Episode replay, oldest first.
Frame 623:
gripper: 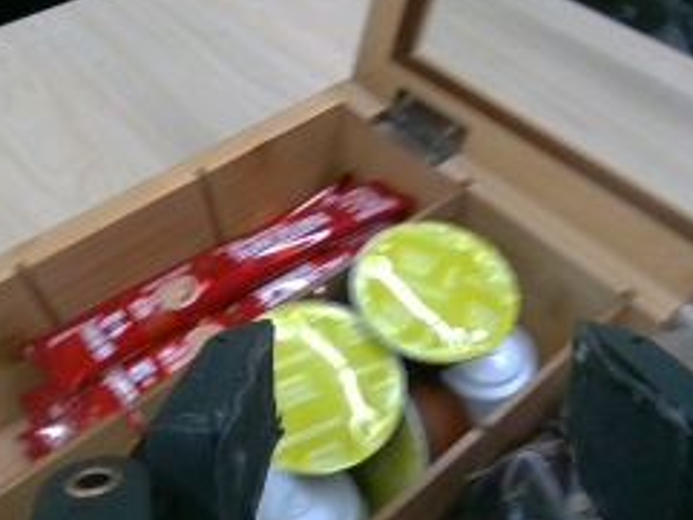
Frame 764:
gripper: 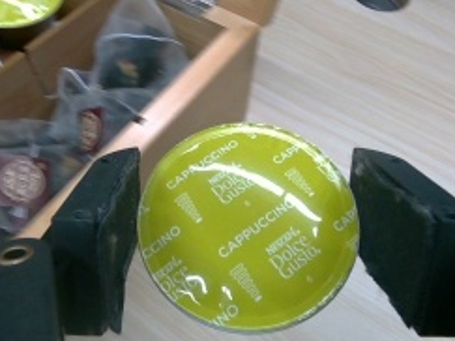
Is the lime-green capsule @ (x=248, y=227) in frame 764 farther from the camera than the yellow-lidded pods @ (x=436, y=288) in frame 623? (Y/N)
N
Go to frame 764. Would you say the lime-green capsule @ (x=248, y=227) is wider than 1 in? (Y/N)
Y
